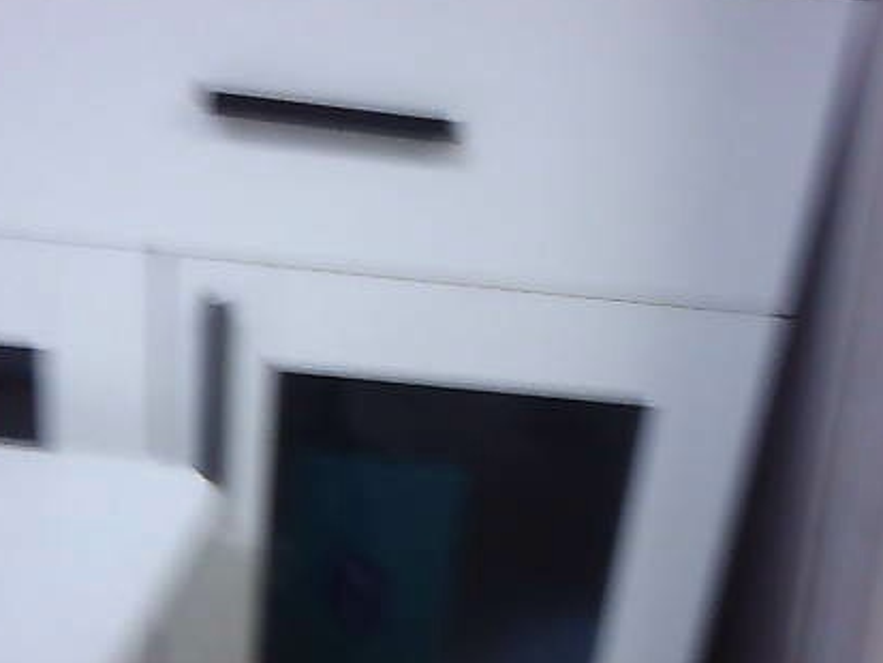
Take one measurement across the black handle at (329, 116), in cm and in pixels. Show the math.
True size ~ 14.7 cm
Opposite edges: (205, 101), (455, 132)
Size in the image = sqrt((455 - 205)**2 + (132 - 101)**2) = 252 px
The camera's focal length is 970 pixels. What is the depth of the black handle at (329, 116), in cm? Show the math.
Distance = focal length * true size / size in the image = 970 * 14.7 / 252 = 56.6 cm
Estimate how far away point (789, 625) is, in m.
0.638
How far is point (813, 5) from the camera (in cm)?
56.5
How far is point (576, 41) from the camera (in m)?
0.570
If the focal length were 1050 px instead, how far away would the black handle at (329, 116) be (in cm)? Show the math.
Distance = focal length * true size / size in the image = 1050 * 14.7 / 252 = 61.2 cm
